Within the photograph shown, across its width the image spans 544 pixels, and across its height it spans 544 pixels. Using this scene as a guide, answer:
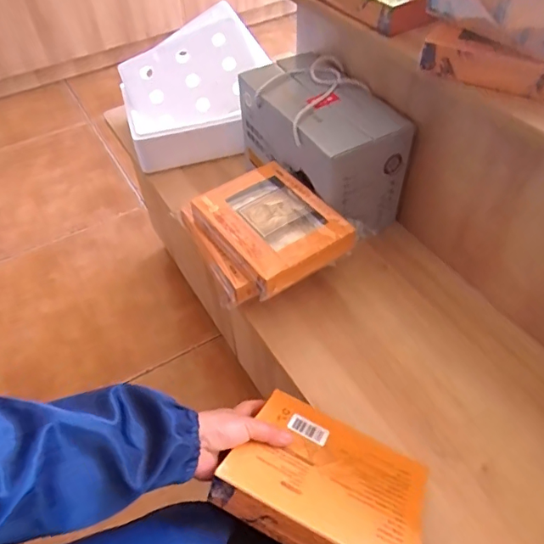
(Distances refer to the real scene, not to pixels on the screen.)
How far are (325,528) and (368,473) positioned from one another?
0.095 meters

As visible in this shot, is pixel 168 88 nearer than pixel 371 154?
No

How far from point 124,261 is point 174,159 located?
51.9 centimetres

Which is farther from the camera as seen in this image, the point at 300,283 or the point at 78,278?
the point at 78,278

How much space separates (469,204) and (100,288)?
97.8 centimetres

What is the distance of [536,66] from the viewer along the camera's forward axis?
1.753ft

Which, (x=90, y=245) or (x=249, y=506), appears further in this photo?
(x=90, y=245)

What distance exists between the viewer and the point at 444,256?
0.778 meters

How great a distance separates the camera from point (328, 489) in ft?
1.566

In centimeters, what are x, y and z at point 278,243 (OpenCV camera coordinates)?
(1.0, -3.9, 67.4)

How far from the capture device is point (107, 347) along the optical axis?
119.4cm

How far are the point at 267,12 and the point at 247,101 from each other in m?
1.597

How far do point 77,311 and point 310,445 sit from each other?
0.919 meters

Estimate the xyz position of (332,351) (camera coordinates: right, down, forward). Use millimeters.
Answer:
(85, 112, 675)

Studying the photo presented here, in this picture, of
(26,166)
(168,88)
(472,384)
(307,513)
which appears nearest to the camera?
(307,513)

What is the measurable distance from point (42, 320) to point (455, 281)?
100.6cm

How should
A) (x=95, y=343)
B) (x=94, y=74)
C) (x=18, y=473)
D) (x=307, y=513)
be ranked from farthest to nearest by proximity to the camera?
(x=94, y=74) → (x=95, y=343) → (x=307, y=513) → (x=18, y=473)

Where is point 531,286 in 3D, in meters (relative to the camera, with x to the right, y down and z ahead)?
(0.353, 0.020, 0.653)

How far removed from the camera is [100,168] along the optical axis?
1.661 m

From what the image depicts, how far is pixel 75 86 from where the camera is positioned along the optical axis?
1.942 m

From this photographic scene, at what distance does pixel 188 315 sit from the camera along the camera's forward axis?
1249 mm

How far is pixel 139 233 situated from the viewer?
1424 mm

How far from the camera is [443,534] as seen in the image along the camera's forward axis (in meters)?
0.521
